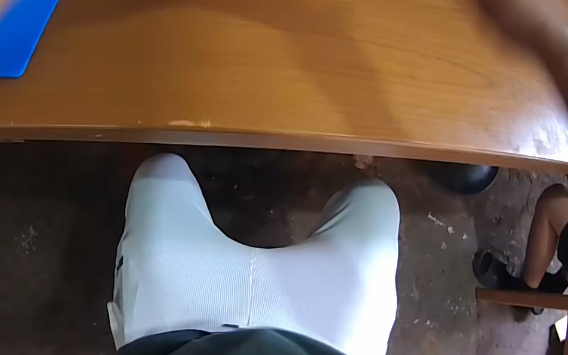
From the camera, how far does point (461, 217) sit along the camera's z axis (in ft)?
4.247

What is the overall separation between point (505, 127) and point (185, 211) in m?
0.544

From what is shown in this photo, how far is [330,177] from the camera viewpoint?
49.42 inches

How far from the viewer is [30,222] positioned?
1.005 m

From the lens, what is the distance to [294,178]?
1.222 m

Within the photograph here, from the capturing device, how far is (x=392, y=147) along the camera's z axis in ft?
1.453

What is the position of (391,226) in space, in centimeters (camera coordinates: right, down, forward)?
(20.3, 9.1, 66.5)

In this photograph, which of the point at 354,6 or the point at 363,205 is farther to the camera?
the point at 363,205

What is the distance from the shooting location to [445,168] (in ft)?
4.356

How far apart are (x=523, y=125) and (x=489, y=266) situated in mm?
955

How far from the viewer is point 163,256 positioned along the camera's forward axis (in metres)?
0.546

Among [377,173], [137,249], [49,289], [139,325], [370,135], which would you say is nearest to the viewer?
[370,135]

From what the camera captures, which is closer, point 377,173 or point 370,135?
point 370,135

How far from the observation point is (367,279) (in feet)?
1.880

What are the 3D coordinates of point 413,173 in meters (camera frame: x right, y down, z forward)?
(0.486, -0.014, 1.312)

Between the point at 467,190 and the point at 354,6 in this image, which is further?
the point at 467,190

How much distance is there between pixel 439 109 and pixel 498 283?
1.124 m

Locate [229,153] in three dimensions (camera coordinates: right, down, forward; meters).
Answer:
(-0.172, -0.074, 1.145)

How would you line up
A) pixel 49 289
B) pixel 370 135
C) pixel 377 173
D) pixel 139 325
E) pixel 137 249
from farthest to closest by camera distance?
pixel 377 173 > pixel 49 289 > pixel 137 249 > pixel 139 325 > pixel 370 135

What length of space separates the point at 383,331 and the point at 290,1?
54.9cm

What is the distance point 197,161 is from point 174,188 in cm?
46.6

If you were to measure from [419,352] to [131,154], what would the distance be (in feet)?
3.854

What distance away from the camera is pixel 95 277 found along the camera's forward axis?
98.3 centimetres
